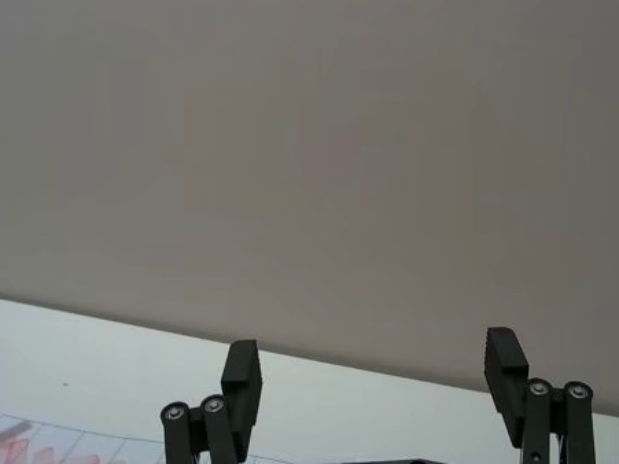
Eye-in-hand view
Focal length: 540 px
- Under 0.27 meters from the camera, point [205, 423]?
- yes
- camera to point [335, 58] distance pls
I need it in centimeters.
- Approximately 36.0 centimeters.
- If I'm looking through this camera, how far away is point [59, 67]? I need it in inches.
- Somewhere near 17.8 inches.
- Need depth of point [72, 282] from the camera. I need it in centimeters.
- Maybe 54.6 centimeters.
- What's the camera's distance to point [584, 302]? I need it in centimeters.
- Around 36.1 centimeters.
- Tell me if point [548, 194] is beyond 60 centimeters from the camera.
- no
